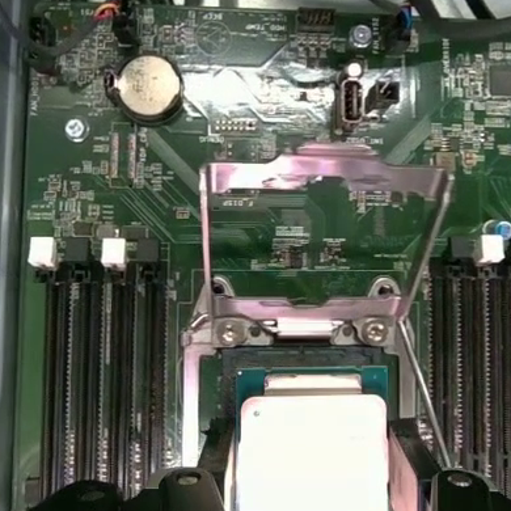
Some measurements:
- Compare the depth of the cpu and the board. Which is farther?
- The board
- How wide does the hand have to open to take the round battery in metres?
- About 0.025 m
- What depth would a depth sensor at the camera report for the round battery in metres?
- About 0.167 m
